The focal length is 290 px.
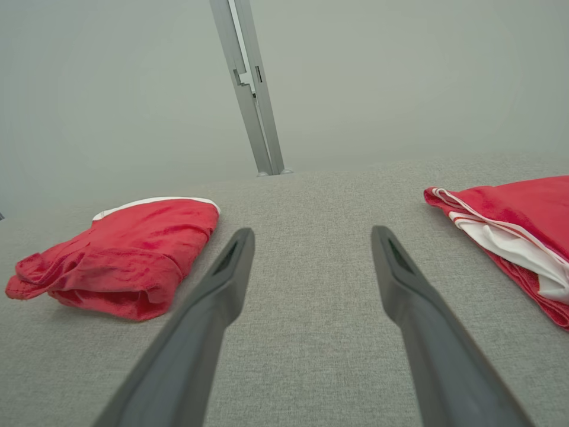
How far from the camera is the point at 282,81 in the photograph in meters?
0.68

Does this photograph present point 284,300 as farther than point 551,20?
No

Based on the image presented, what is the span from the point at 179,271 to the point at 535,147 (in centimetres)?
84.4

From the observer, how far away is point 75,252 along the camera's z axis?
0.843 feet

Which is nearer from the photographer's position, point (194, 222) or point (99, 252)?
point (99, 252)

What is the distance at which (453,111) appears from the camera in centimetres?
65.7

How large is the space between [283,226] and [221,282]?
266mm

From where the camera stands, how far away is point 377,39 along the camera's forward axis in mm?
601

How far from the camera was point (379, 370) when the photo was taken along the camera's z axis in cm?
19.8

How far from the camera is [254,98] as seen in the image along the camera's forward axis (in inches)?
28.10

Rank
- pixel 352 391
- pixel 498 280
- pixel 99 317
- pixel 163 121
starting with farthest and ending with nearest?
1. pixel 163 121
2. pixel 99 317
3. pixel 498 280
4. pixel 352 391

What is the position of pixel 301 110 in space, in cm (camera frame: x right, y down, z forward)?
(4.2, -25.1, 71.0)

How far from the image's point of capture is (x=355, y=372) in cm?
20.1

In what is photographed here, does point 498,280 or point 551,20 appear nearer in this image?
point 498,280

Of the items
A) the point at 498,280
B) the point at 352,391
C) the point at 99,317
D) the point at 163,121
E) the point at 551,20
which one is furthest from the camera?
the point at 163,121

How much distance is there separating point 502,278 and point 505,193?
106 millimetres

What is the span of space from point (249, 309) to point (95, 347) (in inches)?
5.49

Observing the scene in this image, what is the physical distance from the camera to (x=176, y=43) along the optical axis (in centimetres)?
66.6

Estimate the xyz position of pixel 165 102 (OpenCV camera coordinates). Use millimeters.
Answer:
(-298, -277, 746)

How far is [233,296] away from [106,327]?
0.836 feet

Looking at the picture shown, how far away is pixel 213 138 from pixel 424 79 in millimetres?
533

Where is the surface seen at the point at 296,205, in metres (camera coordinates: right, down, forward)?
(0.016, -0.010, 0.383)

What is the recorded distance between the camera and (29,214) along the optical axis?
0.56 m
